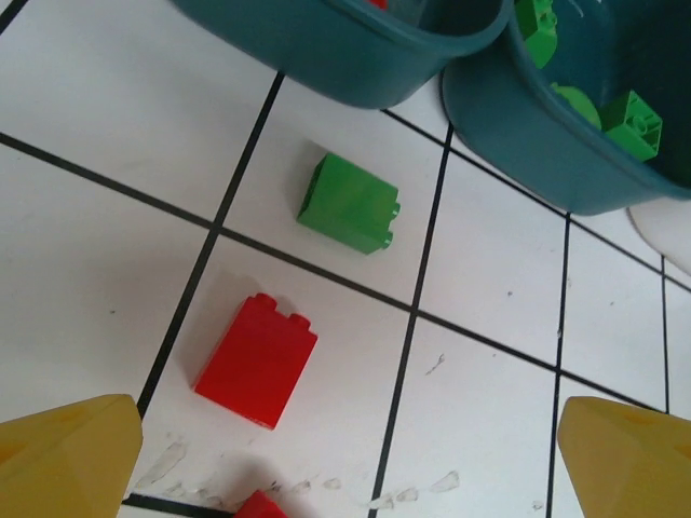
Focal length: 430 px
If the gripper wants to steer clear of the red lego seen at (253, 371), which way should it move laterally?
right
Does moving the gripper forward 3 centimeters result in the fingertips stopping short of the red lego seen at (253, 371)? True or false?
true
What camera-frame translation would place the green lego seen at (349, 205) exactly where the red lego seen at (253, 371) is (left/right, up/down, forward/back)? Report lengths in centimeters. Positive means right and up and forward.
-3.5, -6.4, -3.5
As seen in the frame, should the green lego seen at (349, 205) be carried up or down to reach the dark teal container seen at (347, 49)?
up
